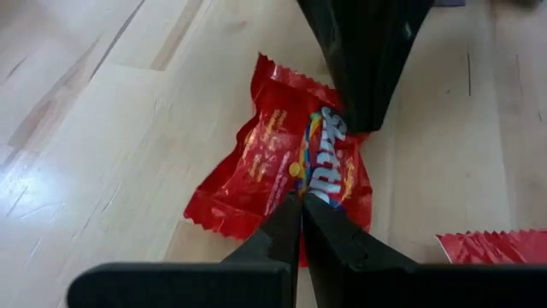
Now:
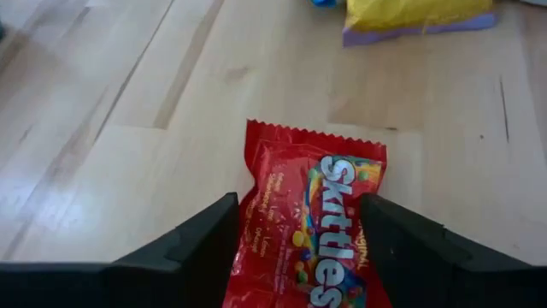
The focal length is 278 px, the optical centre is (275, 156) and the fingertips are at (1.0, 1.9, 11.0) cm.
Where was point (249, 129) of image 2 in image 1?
[259, 63]
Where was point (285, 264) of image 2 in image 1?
[278, 191]
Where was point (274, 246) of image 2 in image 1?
[271, 173]
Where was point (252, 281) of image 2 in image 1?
[243, 204]
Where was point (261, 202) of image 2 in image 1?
[263, 132]
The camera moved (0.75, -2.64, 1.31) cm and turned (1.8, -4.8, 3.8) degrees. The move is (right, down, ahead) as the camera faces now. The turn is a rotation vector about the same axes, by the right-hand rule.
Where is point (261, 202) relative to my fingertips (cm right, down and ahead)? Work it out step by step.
Same point in image 1: (263, 132)
Lens distortion: small
Without the rotation = (263, 132) rotated by (-1.8, 4.8, -3.8) degrees = (285, 141)
Disparity in y = 141 - 202 = -61 px
Pixels from centre = 141 - 156 = -15 px
Depth = (focal length * move down - pixels from centre * move ahead) / disparity = (278 * (-2.64) - (-15) * 1.31) / (-61) = (-733.92 - (-19.65)) / (-61) = -714.27 / (-61) = 11.7 cm
Right of the camera = (x - centre x) * depth / focal length = (261 - 275) * 11.7 / 278 = -0.6 cm
Down from the camera = (y - centre y) * depth / focal length = (202 - 156) * 11.7 / 278 = 1.9 cm
Offset = (right, down, depth) - fingertips = (-0.6, 1.9, 11.7) - (1.0, 1.9, 11.0) = (-1.6, 0.0, 0.7) cm
Would closing now pinch that exact spot? maybe
